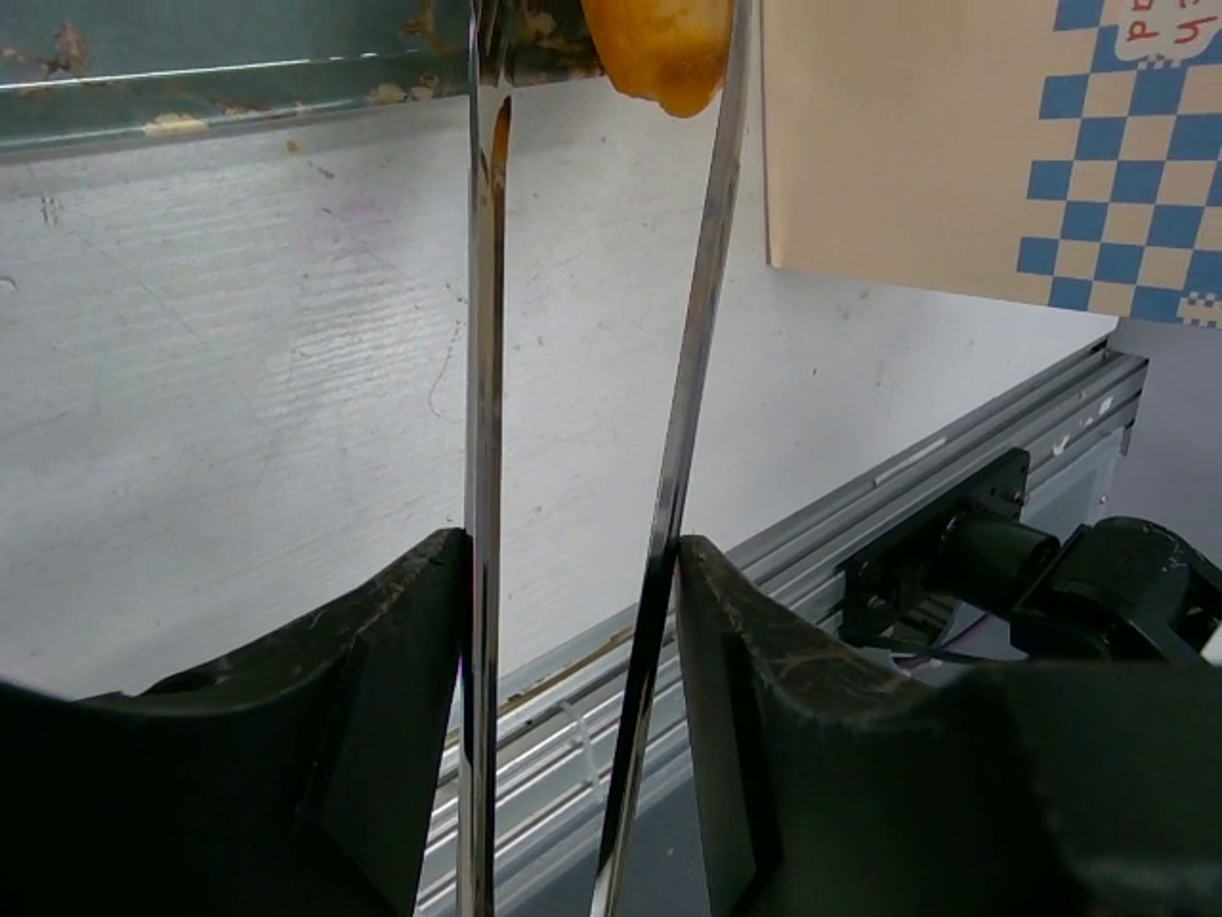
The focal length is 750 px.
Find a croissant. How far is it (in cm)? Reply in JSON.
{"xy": [663, 48], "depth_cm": 18.6}
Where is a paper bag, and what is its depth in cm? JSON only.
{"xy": [982, 148], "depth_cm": 24.2}
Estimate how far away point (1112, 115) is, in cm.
21.3
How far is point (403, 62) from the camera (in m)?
0.207
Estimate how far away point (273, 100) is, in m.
0.192
